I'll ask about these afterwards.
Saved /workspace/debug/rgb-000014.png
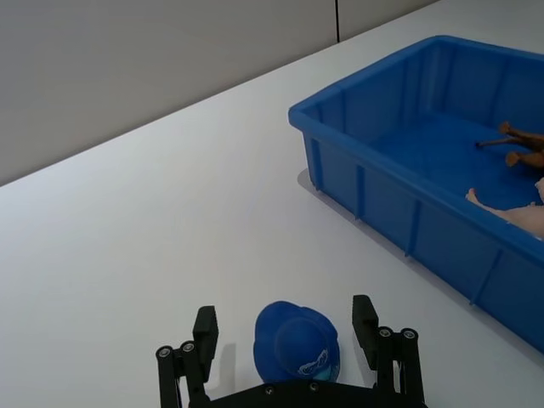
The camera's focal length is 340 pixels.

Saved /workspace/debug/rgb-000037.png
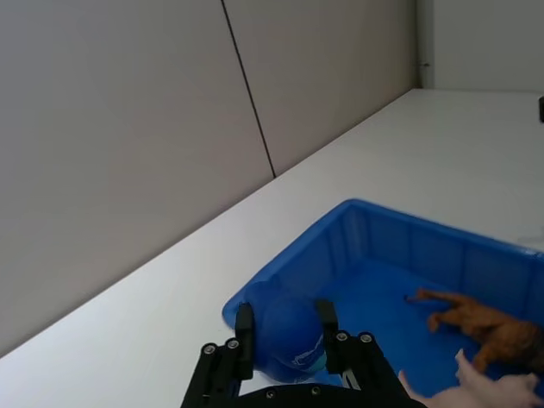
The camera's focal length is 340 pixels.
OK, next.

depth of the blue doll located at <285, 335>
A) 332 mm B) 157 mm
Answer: B) 157 mm
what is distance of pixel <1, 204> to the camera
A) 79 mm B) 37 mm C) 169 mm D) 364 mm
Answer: D) 364 mm
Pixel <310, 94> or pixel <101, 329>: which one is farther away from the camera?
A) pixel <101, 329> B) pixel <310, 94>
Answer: B) pixel <310, 94>
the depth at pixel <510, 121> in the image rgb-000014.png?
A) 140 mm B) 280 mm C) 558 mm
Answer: B) 280 mm
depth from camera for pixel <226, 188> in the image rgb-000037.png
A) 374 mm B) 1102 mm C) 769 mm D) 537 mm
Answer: D) 537 mm
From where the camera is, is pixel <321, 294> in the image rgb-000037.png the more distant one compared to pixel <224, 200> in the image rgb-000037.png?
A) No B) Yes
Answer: A) No
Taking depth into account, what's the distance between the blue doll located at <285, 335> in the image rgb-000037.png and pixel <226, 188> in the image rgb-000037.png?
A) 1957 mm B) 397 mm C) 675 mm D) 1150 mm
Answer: B) 397 mm
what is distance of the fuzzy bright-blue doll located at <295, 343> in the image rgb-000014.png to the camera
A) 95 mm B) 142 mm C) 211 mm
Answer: B) 142 mm
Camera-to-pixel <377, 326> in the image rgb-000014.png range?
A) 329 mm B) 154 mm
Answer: B) 154 mm
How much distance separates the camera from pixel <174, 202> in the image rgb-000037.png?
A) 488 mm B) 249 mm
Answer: A) 488 mm
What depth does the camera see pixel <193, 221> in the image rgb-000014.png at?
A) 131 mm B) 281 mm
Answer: B) 281 mm
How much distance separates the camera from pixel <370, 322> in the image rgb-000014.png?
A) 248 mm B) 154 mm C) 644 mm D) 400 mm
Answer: B) 154 mm
